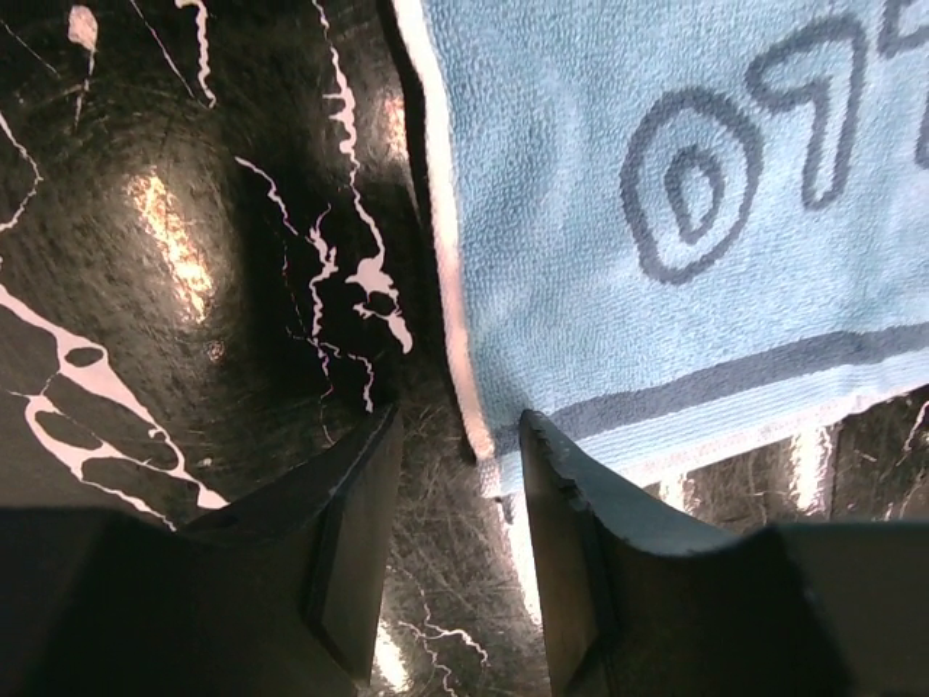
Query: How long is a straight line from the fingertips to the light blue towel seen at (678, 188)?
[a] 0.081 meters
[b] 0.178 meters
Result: a
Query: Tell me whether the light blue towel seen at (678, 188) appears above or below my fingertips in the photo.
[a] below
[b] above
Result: b
